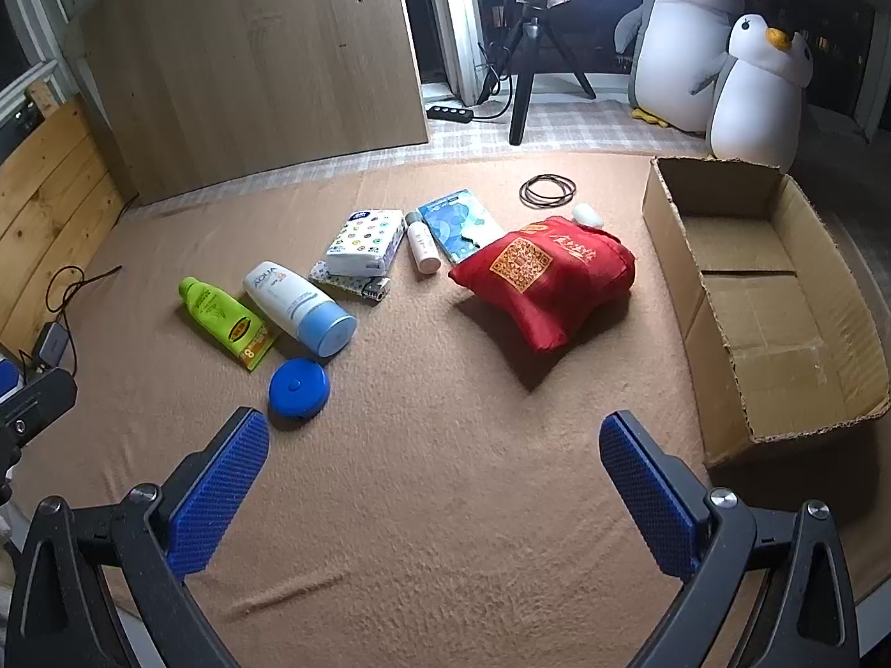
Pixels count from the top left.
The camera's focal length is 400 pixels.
1. Which is less likely to get stuck when fed through a small hole, the round blue tape measure or the red cloth bag located at x=552, y=271?
The round blue tape measure
2. In which direction, right or left, would the lime green tube travel across the frame if it were taken away from the middle?
Left
3. In normalised coordinates running from -1 at the left edge to +1 at the right edge, is the round blue tape measure's horizontal coordinate negative or positive?
Negative
